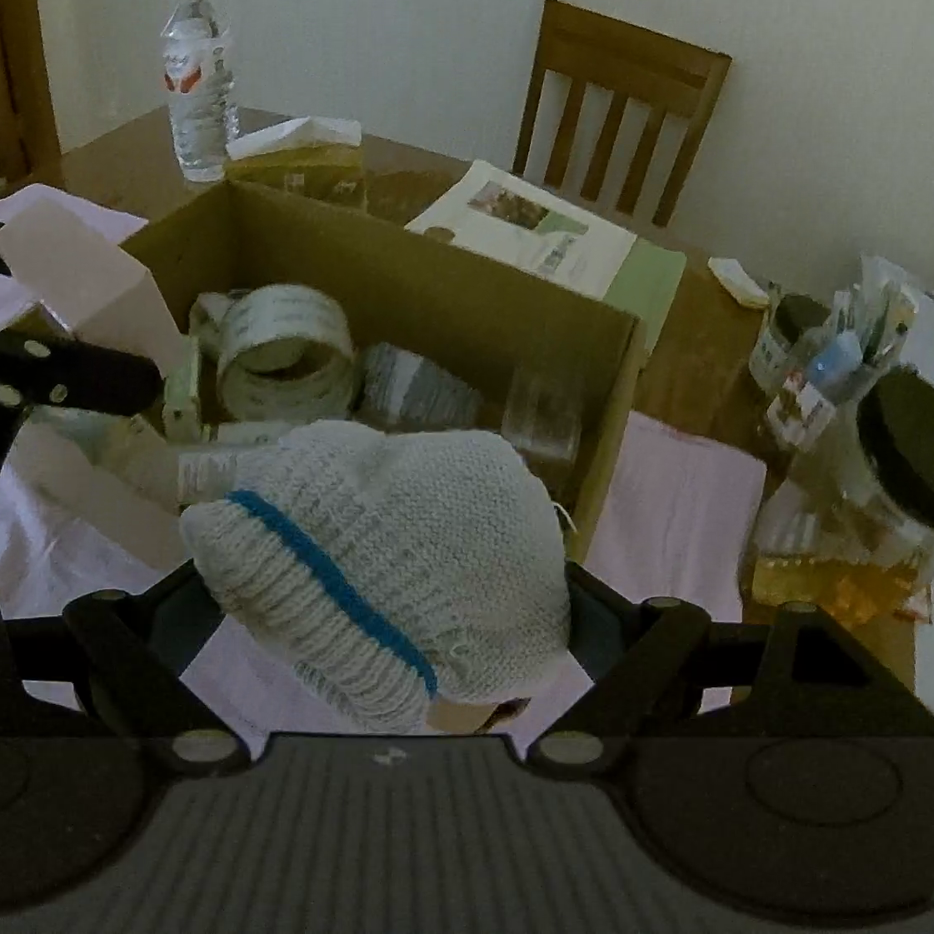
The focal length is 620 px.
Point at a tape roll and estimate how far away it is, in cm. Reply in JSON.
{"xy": [260, 390], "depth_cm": 34.8}
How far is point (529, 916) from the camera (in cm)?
3.4
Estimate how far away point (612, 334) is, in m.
0.325
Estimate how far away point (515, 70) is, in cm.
114.2
